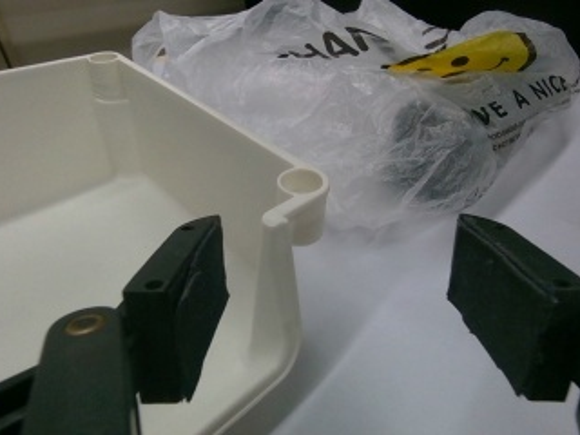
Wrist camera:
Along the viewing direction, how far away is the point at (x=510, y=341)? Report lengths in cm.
7.6 centimetres

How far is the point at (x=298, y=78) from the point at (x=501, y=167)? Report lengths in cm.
14.4 centimetres

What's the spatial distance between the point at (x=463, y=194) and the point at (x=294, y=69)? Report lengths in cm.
13.8 centimetres

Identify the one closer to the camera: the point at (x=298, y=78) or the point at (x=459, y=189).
the point at (x=459, y=189)

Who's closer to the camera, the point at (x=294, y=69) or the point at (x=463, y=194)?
the point at (x=463, y=194)

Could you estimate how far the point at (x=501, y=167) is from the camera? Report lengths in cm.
24.7 centimetres

